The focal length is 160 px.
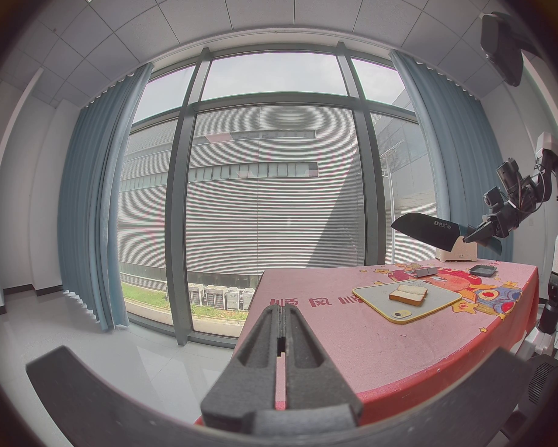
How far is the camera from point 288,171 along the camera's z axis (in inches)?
44.61

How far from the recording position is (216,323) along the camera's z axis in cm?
108.1

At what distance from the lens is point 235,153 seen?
1145 mm

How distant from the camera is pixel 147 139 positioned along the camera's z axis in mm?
1133

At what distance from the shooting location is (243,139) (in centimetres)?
114.9

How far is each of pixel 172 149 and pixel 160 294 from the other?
1202 millimetres

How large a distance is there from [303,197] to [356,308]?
90.8 cm

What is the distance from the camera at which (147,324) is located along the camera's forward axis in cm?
98.2

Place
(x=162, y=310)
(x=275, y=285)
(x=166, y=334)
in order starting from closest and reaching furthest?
(x=275, y=285), (x=166, y=334), (x=162, y=310)

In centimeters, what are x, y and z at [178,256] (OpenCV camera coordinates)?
(-73.9, 24.1, 102.8)

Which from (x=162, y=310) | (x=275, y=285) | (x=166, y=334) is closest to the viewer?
(x=275, y=285)

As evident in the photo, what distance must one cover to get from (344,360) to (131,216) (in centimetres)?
174.1

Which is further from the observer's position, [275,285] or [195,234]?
[195,234]

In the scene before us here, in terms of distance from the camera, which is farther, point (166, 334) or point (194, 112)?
point (194, 112)

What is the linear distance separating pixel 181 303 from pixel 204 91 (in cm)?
189.6

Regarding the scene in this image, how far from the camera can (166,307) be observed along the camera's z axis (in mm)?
1082

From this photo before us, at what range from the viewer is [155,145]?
3.702 ft

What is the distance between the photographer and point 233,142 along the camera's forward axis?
1.15 meters

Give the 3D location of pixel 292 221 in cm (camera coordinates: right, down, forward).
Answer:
(9.7, -1.4, 112.1)

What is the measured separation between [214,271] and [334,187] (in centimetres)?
109.1

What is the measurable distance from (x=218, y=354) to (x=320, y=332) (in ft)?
3.58

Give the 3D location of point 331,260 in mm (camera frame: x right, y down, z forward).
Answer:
(384, 268, 1109)
